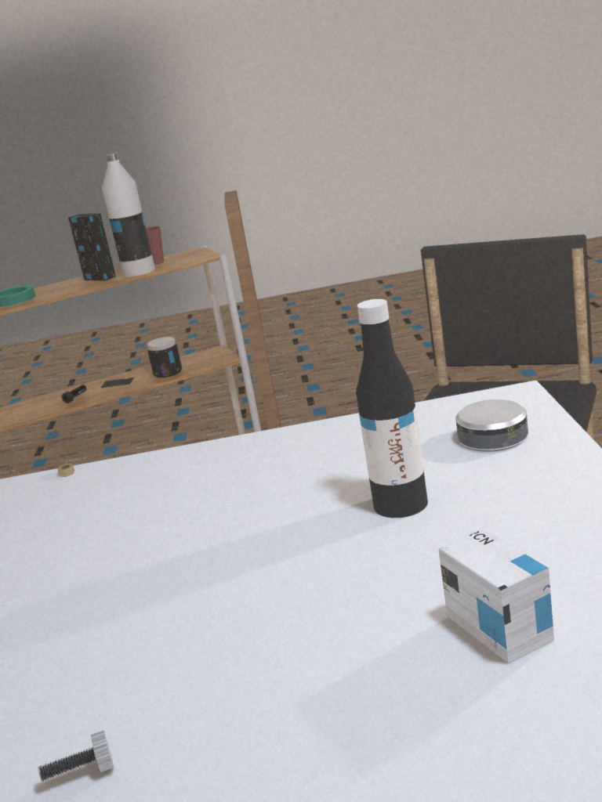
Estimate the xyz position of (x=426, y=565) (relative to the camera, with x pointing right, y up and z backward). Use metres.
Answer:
(0.121, -0.160, -0.890)

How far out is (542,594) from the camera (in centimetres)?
73.4

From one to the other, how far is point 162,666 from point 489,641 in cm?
28.5

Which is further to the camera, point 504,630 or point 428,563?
point 428,563

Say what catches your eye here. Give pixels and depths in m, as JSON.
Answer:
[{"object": "can", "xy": [491, 425], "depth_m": 1.082}, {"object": "nut", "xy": [66, 470], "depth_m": 1.234}]

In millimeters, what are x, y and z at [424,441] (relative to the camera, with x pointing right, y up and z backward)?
(155, -51, -1153)

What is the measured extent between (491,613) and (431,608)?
0.097 meters

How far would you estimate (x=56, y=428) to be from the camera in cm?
410.3

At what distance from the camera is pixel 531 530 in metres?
0.917

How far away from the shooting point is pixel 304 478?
3.644 feet

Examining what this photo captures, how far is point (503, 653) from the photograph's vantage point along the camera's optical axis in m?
0.738

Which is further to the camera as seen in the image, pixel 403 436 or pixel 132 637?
pixel 403 436

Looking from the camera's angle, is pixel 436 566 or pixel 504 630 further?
pixel 436 566

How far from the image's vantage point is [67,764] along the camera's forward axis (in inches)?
27.14

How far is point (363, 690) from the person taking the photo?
0.737 m

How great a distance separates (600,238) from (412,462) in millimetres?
5067

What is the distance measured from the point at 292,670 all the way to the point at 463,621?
151 mm

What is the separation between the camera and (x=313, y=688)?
29.49 inches
